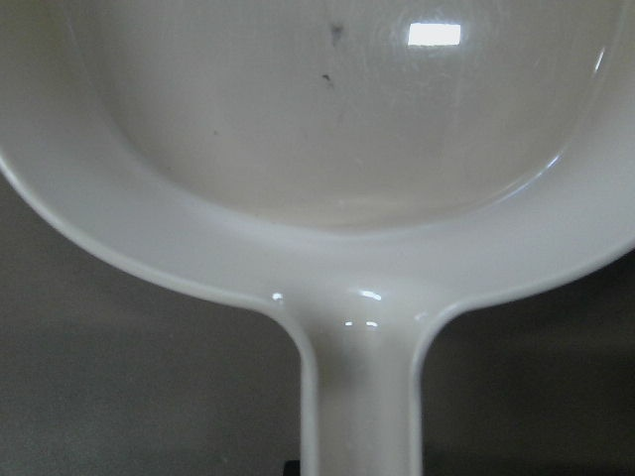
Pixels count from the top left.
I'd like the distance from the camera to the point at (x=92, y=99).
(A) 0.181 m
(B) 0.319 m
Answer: (A) 0.181 m
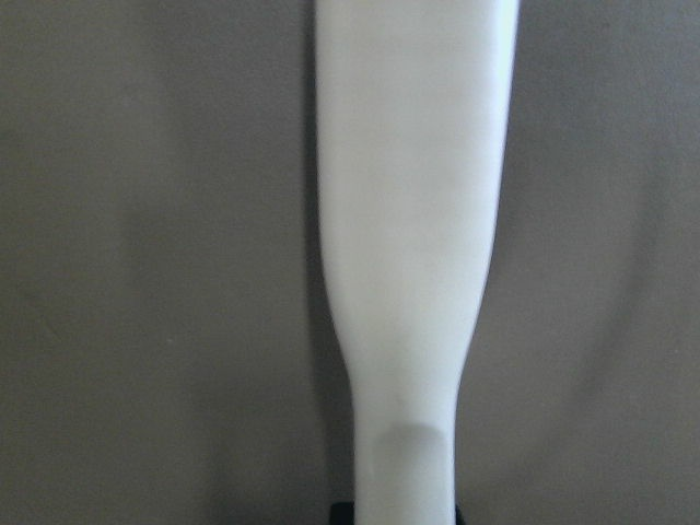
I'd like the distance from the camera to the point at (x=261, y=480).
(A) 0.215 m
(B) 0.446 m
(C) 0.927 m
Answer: (A) 0.215 m
